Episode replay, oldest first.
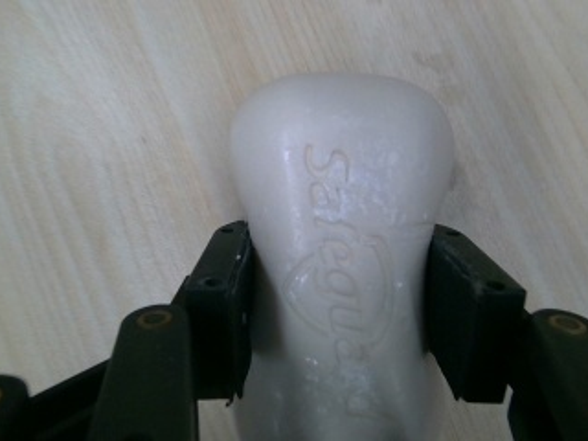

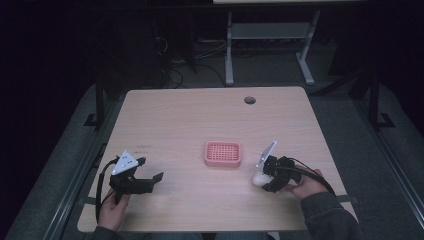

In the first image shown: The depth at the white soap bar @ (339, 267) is 7 centimetres.
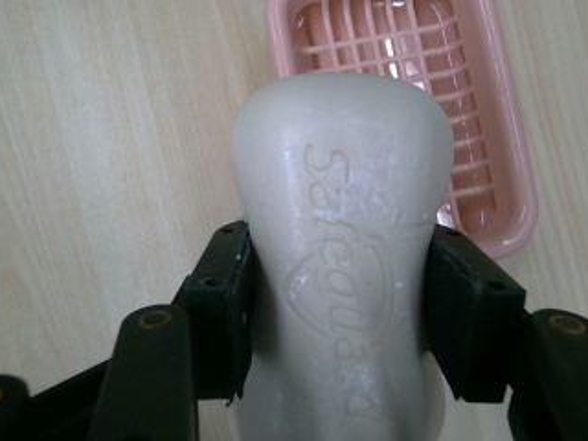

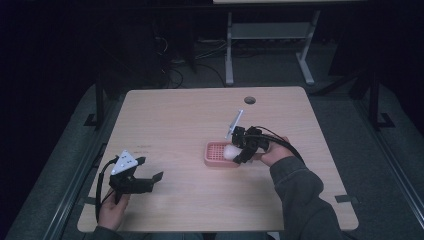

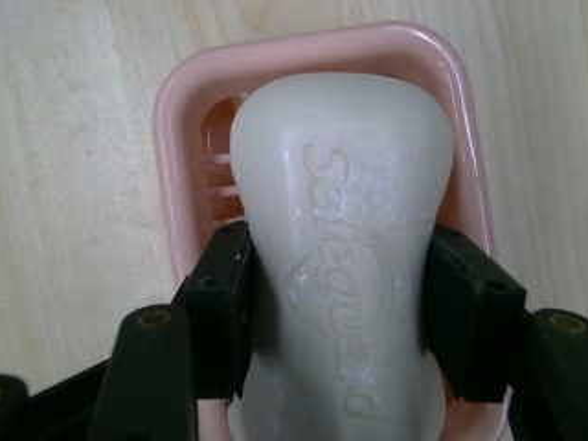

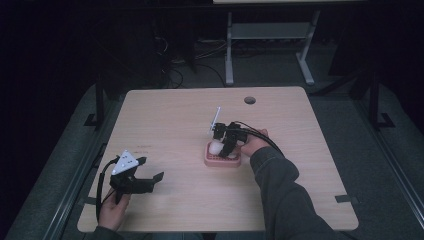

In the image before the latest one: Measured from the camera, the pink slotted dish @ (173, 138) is 10 centimetres away.
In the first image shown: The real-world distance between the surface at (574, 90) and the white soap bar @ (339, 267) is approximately 11 centimetres.
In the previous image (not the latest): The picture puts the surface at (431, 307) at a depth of 8 centimetres.
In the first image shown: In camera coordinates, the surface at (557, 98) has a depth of 12 centimetres.
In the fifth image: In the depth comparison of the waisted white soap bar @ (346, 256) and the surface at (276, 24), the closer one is the waisted white soap bar @ (346, 256).
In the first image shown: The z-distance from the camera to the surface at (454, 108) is 12 centimetres.
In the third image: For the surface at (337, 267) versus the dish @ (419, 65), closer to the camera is the surface at (337, 267).
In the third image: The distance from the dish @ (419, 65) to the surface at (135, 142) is 13 centimetres.
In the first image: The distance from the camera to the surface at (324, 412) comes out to 7 centimetres.
